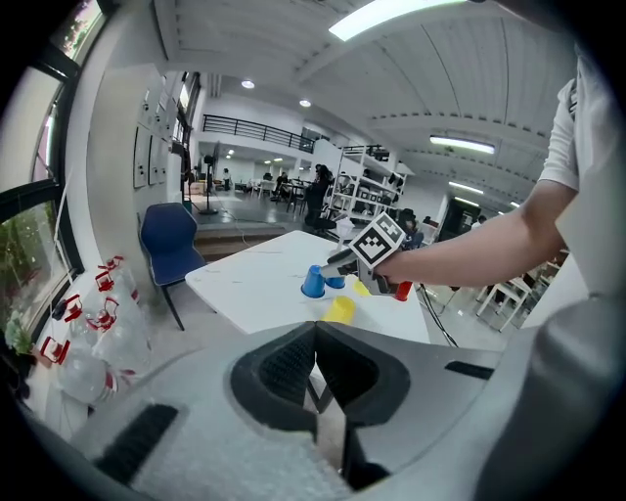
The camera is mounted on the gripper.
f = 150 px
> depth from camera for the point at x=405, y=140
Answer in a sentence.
That's 2.93 m.
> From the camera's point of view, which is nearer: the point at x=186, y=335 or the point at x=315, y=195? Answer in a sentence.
The point at x=186, y=335 is closer to the camera.
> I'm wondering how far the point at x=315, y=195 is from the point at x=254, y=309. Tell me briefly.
Close to 2.64 m.
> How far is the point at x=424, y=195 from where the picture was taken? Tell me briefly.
About 4.17 m.
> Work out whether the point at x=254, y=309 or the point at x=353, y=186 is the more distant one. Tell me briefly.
the point at x=353, y=186
